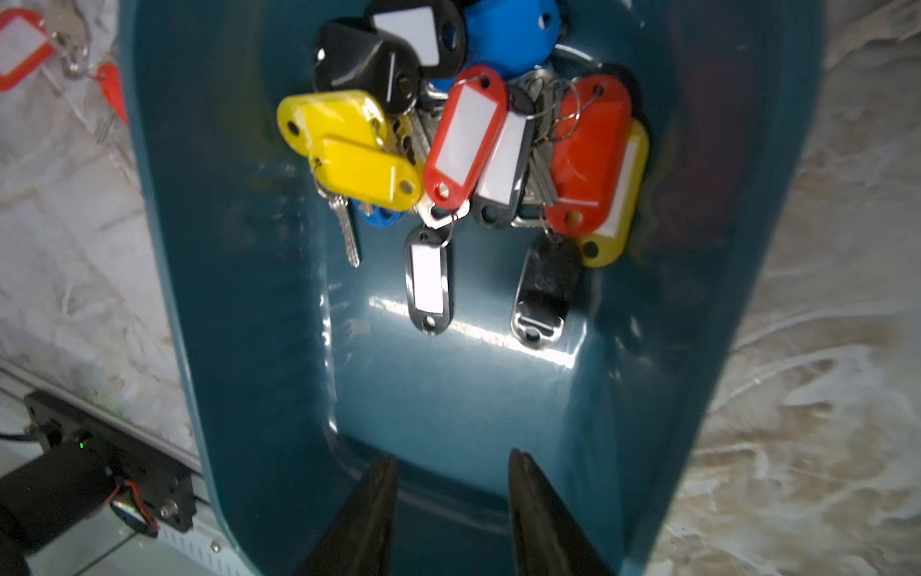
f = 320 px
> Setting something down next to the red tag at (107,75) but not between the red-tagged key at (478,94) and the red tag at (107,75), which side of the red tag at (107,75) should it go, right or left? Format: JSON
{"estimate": "left"}
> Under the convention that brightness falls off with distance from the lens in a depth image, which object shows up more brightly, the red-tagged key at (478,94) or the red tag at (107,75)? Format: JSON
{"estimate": "the red-tagged key"}
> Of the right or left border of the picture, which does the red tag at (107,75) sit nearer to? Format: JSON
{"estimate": "left"}
